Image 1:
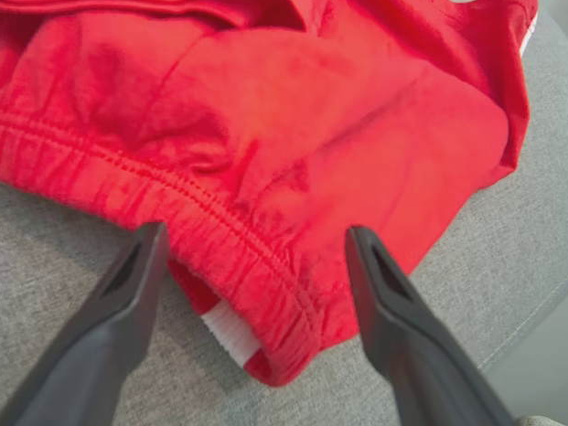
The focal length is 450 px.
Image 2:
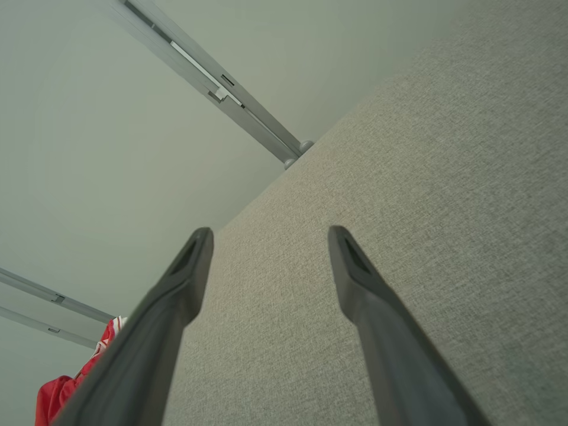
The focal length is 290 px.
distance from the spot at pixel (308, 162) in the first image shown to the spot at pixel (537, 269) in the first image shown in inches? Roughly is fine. 8
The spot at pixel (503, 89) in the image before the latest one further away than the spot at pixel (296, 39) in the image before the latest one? yes
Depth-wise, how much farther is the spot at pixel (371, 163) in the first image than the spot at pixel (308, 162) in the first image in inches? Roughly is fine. 1
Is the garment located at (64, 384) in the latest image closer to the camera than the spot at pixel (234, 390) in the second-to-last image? no
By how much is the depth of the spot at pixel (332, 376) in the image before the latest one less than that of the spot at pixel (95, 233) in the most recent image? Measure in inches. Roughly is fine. 28
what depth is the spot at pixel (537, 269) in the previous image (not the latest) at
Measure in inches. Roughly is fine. 11
